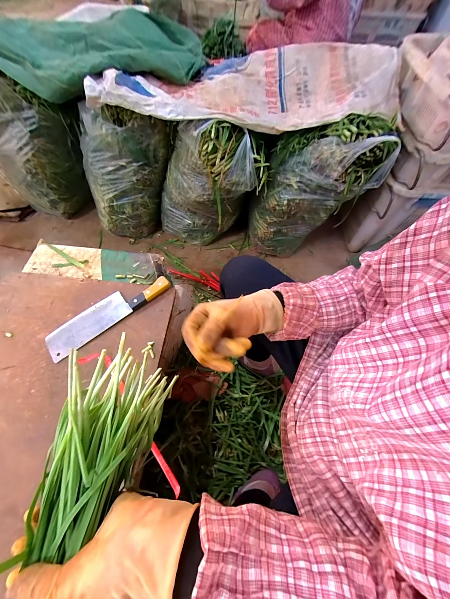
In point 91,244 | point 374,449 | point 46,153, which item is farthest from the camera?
point 91,244

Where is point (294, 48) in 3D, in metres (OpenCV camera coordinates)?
(0.210, -0.762, 0.651)

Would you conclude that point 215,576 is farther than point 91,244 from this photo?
No

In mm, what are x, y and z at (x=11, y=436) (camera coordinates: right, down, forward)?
(-368, 237, 370)

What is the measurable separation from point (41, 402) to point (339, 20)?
1.907 metres

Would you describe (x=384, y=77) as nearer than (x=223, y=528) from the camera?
No

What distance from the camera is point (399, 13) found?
150.8cm

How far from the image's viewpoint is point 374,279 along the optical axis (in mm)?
280

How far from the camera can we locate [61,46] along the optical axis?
62.0cm

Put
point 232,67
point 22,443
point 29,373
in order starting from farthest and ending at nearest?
point 232,67 > point 29,373 > point 22,443

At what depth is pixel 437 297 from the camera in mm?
188

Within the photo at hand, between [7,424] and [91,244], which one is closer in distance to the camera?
[7,424]

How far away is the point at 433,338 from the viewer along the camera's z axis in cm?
19.3

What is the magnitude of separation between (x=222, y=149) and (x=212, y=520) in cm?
75.9

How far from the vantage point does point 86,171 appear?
2.801 ft

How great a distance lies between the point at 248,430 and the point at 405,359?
1.819ft

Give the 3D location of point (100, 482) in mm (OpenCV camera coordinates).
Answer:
(-130, 192, 224)

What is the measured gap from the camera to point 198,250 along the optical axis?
102.2 centimetres

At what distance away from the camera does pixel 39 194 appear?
94.7cm

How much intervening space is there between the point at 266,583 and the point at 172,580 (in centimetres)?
7.8

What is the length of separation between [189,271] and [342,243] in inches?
29.79

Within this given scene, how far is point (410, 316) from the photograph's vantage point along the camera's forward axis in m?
0.202

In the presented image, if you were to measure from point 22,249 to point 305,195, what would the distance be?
125.3cm
